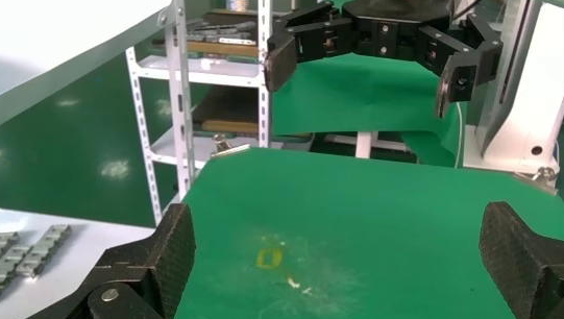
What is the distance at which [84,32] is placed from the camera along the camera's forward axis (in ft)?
1.693

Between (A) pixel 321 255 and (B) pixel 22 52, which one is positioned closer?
(B) pixel 22 52

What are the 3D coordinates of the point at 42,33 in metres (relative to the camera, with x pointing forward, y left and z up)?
(0.504, 0.256, 0.134)

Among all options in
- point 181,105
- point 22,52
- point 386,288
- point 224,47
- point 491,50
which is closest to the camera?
point 491,50

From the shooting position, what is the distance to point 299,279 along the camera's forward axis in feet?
1.822

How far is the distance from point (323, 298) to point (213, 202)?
248mm

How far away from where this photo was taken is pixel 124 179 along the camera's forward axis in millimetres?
2221

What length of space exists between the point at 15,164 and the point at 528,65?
2407 mm

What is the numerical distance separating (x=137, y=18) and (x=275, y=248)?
1.107 ft

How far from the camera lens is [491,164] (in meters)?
2.018

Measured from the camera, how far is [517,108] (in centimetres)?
186.1

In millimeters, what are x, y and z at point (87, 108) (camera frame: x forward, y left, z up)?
(2898, 1208, 310)

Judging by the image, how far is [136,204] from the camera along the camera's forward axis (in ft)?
6.731

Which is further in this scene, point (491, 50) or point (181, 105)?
point (181, 105)

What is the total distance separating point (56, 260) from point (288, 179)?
39.6cm

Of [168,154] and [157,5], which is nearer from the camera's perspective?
[157,5]

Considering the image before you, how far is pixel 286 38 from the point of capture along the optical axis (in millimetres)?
329

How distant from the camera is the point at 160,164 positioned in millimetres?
2207

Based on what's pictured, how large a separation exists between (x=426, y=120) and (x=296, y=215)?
910 millimetres

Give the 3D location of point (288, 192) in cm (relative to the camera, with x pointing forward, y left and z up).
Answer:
(72.5, -1.1, -5.3)

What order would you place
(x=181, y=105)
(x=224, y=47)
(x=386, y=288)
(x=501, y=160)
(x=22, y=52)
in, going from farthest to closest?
1. (x=501, y=160)
2. (x=224, y=47)
3. (x=181, y=105)
4. (x=386, y=288)
5. (x=22, y=52)

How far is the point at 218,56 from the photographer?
1.659 metres

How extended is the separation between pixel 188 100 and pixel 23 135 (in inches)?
89.47
